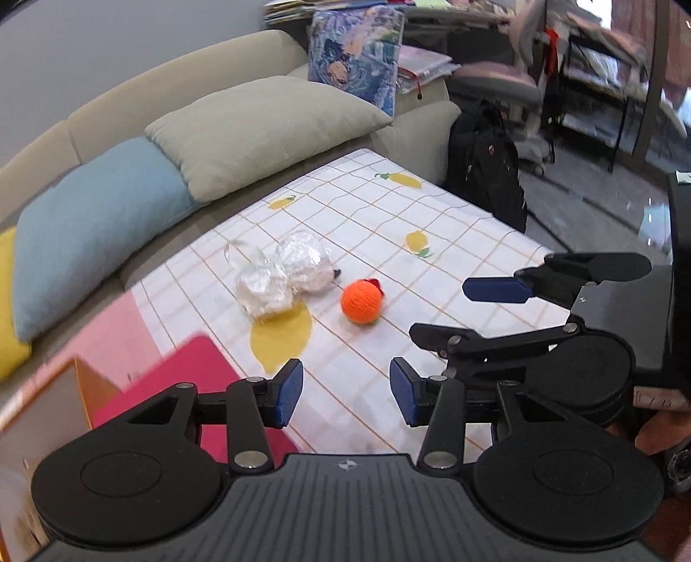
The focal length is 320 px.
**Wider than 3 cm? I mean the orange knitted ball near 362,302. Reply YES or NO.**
YES

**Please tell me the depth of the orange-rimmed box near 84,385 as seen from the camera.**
19.1 cm

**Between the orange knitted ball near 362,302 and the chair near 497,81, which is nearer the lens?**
the orange knitted ball

